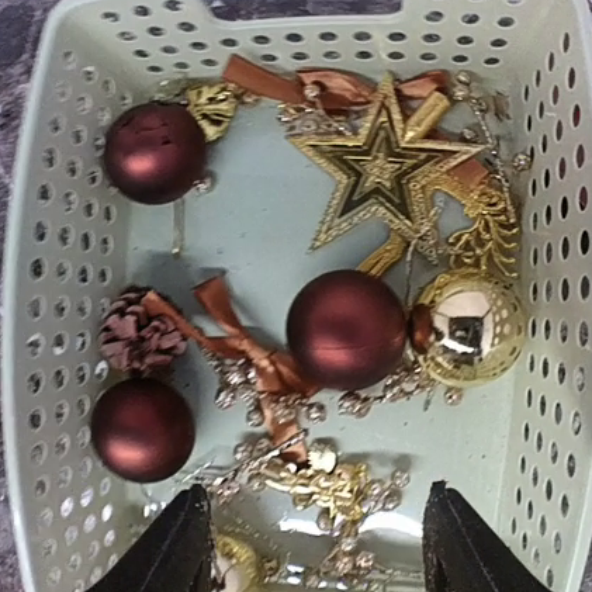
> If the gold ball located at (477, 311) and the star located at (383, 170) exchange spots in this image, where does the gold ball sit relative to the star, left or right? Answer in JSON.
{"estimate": "left"}
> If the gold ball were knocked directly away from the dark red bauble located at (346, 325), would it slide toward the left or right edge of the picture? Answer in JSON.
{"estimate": "right"}
